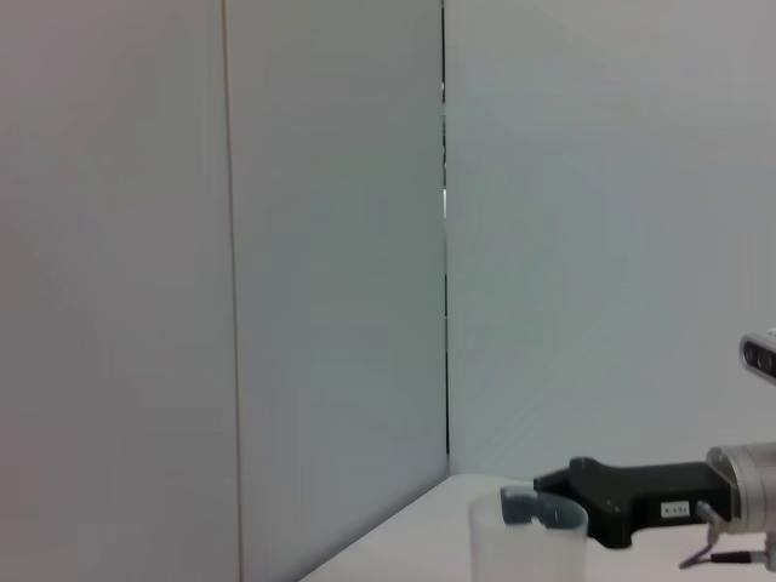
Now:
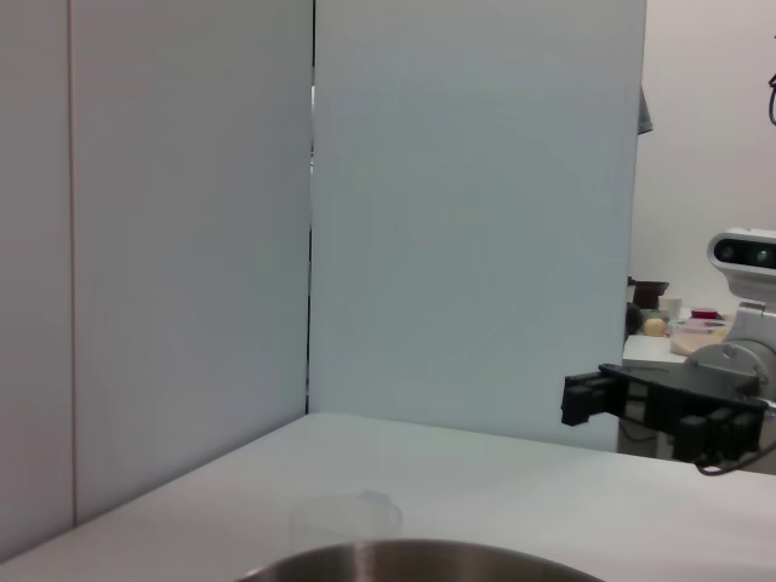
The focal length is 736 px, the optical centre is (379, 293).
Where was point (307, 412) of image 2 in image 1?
[449, 473]
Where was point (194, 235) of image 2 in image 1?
[340, 303]
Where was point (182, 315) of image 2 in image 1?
[331, 386]
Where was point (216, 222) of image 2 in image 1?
[359, 287]
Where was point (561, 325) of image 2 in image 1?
[731, 379]
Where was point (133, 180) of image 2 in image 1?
[285, 255]
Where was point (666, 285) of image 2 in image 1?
out of view
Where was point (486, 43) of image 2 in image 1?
[629, 81]
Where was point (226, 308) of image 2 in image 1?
[370, 373]
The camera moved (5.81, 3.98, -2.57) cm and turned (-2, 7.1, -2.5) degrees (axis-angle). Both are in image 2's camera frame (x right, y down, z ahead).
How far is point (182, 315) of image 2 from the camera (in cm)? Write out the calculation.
Match in image 1: (331, 386)
Lens distortion: small
Without the rotation = (331, 386) rotated by (2, -7.1, 2.5) degrees = (235, 357)
Disparity in x = 235 - 182 = 53 px
Pixels from centre = 235 - 379 = -144 px
Depth = (focal length * move right - pixels from centre * move ahead) / disparity = (736 * 5.81 - (-144) * (-2.57)) / 53 = (4276.16 - 370.08) / 53 = 3906.08 / 53 = 73.7 cm
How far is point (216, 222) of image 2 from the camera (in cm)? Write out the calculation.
Match in image 1: (359, 287)
Lens distortion: small
Without the rotation = (359, 287) rotated by (2, -7.1, 2.5) degrees = (268, 258)
Disparity in x = 268 - 216 = 52 px
Pixels from centre = 268 - 379 = -111 px
Depth = (focal length * move right - pixels from centre * move ahead) / disparity = (736 * 5.81 - (-111) * (-2.57)) / 52 = (4276.16 - 285.27) / 52 = 3990.89 / 52 = 76.7 cm
